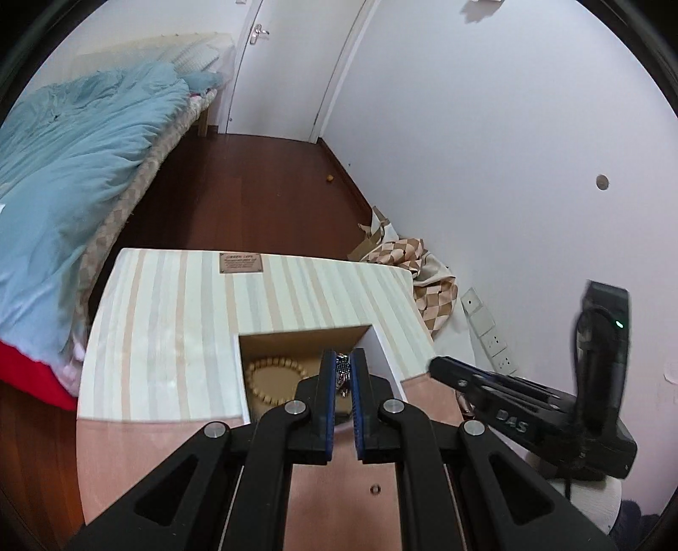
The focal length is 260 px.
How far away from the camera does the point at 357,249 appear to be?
106.9cm

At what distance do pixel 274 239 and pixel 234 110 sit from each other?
1.53m

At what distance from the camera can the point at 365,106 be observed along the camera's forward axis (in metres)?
1.48

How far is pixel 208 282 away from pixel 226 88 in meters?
2.12

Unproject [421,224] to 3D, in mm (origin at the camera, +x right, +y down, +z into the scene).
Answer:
(369, -289, 1130)

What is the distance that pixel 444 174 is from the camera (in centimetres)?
97.2

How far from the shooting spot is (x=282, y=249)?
1.15 metres

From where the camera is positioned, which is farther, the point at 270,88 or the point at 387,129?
the point at 270,88

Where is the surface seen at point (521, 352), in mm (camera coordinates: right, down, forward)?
(594, 215, 685)

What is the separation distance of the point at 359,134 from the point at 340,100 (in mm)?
606

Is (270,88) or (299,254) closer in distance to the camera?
(299,254)

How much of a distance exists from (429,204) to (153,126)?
1106mm

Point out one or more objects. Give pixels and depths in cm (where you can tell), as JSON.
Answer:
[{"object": "silver linked bracelet", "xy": [342, 369]}, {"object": "blue duvet", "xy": [64, 170]}, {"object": "striped box", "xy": [178, 331], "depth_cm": 30.5}, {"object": "wooden bead bracelet", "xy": [276, 369]}]

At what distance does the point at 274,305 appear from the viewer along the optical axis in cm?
39.3

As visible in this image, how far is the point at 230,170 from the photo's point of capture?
4.789 feet

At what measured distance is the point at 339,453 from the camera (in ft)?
0.91

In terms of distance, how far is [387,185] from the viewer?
1.35 meters

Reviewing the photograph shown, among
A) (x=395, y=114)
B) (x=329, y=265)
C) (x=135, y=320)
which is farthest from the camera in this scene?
(x=395, y=114)
